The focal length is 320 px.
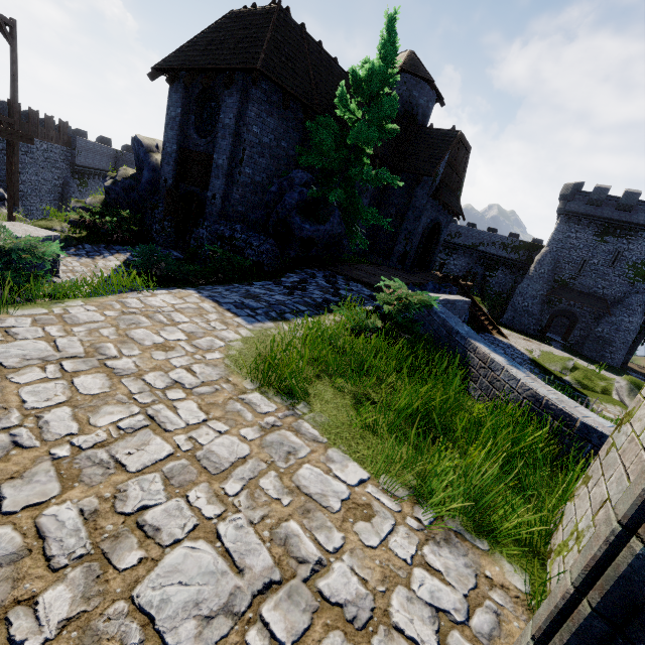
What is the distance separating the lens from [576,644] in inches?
51.8

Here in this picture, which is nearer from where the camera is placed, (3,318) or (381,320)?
(3,318)

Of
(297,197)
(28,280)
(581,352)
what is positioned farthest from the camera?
(581,352)

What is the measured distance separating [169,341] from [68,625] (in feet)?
9.49

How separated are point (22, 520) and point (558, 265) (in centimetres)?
4639

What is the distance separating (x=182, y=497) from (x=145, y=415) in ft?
2.95

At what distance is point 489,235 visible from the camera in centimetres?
4331

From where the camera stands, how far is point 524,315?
38.7m

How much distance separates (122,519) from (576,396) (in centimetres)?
1609

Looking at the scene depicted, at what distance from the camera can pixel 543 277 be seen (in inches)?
1483

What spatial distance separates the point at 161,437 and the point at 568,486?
11.4ft

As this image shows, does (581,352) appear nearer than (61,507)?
No

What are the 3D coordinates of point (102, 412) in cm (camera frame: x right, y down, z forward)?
(-176, 72, 258)

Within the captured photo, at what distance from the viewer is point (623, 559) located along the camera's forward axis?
3.99 feet

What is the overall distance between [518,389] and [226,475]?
3.92m

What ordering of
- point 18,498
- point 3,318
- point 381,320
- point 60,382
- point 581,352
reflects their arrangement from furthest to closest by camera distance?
point 581,352 > point 381,320 > point 3,318 > point 60,382 > point 18,498

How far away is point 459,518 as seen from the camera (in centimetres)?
256

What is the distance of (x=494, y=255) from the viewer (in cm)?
4328

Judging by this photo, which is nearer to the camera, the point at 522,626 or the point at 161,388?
the point at 522,626

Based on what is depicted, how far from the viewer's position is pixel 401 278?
16.6 meters

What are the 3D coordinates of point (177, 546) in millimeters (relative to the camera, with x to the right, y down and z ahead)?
(-812, 1259, 1811)

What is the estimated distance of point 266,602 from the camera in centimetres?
168

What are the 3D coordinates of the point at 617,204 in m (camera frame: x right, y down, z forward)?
(30.65, -12.31, 33.53)
